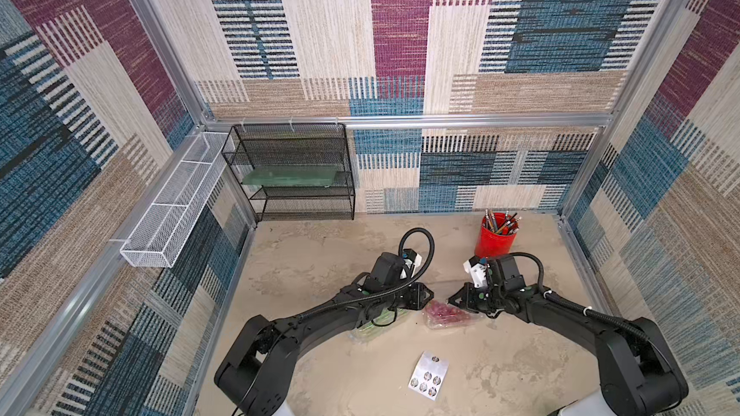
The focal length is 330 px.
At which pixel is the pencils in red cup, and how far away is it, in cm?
(510, 226), 98.5 cm
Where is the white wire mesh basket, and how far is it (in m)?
(154, 245), 0.704 m
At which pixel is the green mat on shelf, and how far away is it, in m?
(264, 176), 0.993 m
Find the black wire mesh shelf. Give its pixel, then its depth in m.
(301, 173), 1.003 m
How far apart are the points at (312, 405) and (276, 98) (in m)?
0.828
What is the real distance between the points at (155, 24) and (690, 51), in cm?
120.7
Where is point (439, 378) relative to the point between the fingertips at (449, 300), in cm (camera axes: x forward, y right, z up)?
-6.9, -3.7, -18.7
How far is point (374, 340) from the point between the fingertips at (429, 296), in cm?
21.0
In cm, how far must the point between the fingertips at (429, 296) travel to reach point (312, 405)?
40.2
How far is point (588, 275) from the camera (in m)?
1.106
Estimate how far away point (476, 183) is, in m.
1.177
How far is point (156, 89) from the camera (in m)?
0.784
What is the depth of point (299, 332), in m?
0.500
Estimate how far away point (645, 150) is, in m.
0.863
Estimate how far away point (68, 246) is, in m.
0.564
